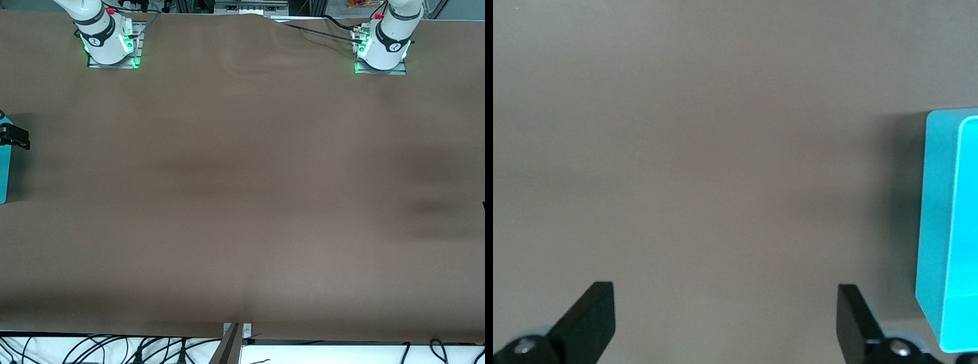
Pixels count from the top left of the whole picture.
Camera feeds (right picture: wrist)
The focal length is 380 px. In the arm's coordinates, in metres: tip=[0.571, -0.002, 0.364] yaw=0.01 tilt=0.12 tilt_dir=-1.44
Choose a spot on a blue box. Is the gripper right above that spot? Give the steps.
Blue box: pixel (937, 211)
Where the gripper would land: (739, 133)
Error right in the picture ≈ 0.258 m
Error up in the picture ≈ -0.099 m
Picture right, in the arm's axes = (cos(yaw), sin(yaw)) = (cos(0.01), sin(0.01)) = (1.000, 0.010)
Picture up, in the arm's axes = (-sin(yaw), cos(yaw)) = (-0.010, 1.000)
Move = error right * picture right + error up * picture up = 0.258 * (1.000, 0.010) + (-0.099) * (-0.010, 1.000) = (0.259, -0.096) m
New position = tip + move = (0.571, -0.002) + (0.259, -0.096) = (0.830, -0.098) m
Distance to move = sqrt(0.259^2 + (-0.096)^2) = 0.276 m
Lined up (within 0.02 m)? 0.276 >= 0.02, so no
